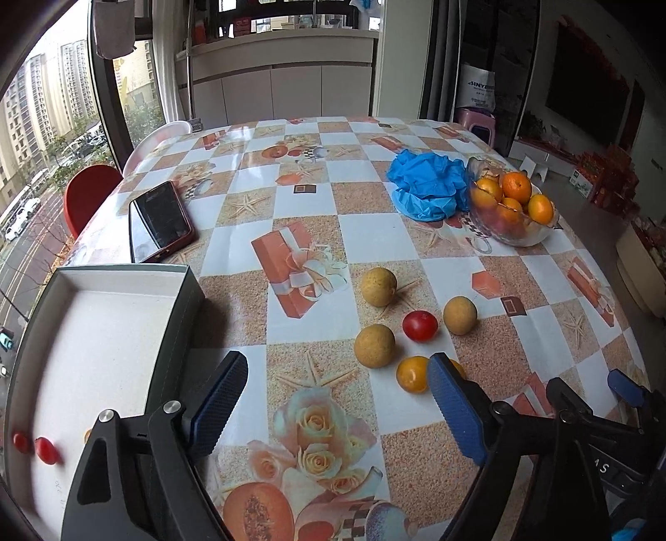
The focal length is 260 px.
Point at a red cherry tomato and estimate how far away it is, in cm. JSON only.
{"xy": [419, 326], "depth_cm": 15.5}
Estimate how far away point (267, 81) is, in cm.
107.0
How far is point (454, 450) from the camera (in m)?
0.119
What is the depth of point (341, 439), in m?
0.127
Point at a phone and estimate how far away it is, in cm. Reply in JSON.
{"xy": [160, 228], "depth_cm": 22.6}
